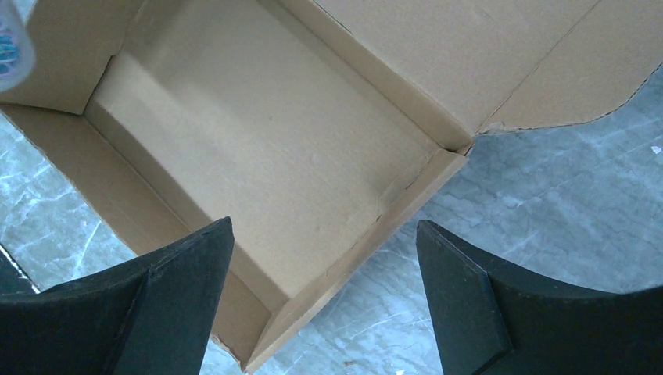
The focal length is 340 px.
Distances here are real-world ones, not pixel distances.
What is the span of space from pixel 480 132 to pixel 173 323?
0.147m

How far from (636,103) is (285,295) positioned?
26.3 centimetres

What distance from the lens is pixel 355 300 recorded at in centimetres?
25.2

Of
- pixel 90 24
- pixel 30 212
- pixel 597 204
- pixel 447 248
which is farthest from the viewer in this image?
pixel 30 212

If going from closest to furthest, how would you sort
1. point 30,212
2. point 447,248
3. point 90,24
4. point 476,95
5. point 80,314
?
1. point 80,314
2. point 447,248
3. point 476,95
4. point 90,24
5. point 30,212

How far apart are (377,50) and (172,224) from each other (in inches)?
7.98

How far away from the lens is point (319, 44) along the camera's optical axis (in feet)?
0.782

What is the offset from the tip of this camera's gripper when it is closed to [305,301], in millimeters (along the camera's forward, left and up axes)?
(69, 15, -56)

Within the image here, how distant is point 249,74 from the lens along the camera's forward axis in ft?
0.824

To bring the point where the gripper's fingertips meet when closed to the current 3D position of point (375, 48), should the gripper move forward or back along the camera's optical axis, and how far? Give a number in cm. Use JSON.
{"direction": "forward", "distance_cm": 2.4}

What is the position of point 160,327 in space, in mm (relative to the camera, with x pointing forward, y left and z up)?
(89, 47, -38)

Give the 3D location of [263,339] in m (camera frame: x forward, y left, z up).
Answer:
(0.223, 0.049, -0.101)

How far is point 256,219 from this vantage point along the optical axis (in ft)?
0.853

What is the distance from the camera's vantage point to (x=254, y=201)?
259 mm

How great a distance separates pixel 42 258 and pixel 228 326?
0.228m

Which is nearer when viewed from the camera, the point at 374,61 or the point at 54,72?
the point at 374,61

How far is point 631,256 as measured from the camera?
0.684 ft

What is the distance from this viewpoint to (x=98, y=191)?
23.5cm

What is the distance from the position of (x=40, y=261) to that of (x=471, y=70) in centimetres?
40.1

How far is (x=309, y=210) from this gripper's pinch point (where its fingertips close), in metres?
0.102

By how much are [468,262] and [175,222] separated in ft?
0.795

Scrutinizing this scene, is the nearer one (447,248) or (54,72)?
(447,248)

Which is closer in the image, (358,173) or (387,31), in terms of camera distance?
(387,31)

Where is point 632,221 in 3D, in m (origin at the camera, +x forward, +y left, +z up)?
(0.207, -0.181, -0.022)

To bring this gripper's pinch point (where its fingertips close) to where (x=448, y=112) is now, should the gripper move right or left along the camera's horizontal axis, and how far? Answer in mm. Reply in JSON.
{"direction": "right", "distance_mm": 60}

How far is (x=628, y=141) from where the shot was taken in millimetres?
203

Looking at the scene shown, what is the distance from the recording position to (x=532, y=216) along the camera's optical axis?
0.219 metres
